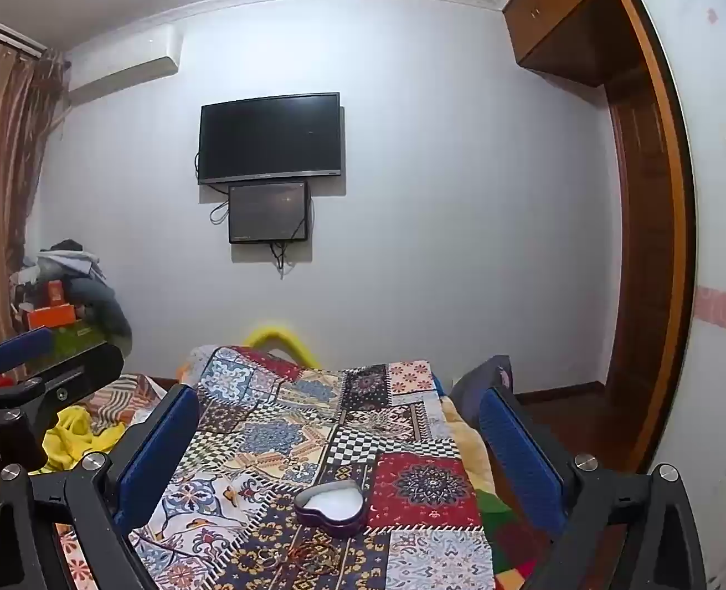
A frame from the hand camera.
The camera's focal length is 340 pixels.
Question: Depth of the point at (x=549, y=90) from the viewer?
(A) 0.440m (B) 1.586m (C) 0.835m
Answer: B

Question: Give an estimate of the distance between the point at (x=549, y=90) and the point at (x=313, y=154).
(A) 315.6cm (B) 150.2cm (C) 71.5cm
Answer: B

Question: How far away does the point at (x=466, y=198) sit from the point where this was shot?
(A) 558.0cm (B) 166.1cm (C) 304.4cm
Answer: B

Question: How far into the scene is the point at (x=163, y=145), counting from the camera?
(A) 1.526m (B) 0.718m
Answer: A

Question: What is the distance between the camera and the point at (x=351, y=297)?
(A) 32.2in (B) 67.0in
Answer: B

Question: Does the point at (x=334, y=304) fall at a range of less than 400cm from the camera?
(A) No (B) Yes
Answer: B

